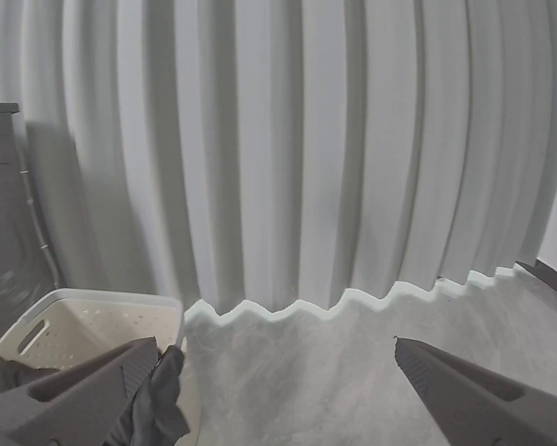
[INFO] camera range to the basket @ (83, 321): 521 mm.
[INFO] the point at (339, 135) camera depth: 729 mm.
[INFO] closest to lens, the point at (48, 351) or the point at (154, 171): The point at (48, 351).
